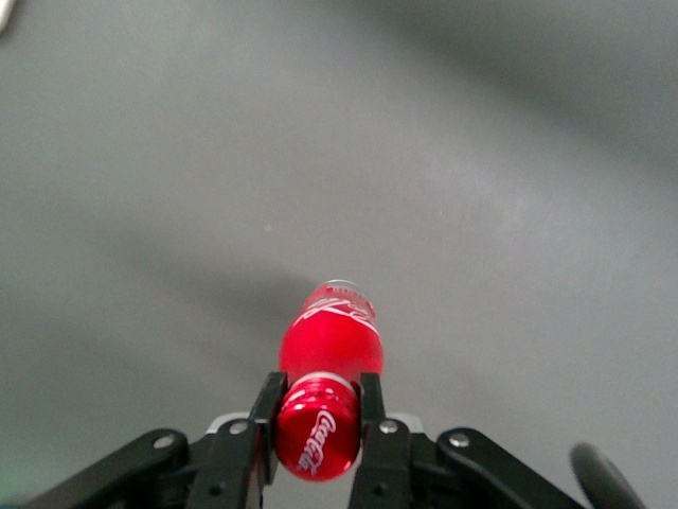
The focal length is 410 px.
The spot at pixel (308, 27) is 0.0 cm above the floor.
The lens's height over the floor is 45.6 cm.
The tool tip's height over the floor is 30.6 cm.
